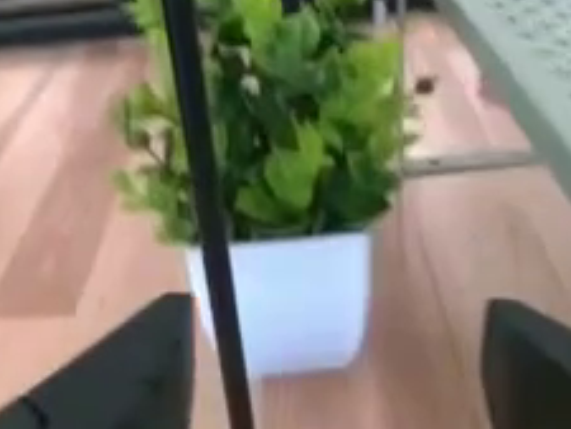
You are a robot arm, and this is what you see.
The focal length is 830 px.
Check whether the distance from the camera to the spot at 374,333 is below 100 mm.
No.

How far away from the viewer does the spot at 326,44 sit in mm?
The camera is 271 mm from the spot at 326,44.

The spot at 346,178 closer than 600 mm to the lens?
Yes.

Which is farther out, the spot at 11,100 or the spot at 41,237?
It's the spot at 11,100.

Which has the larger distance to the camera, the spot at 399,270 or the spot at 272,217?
The spot at 399,270 sits farther back.

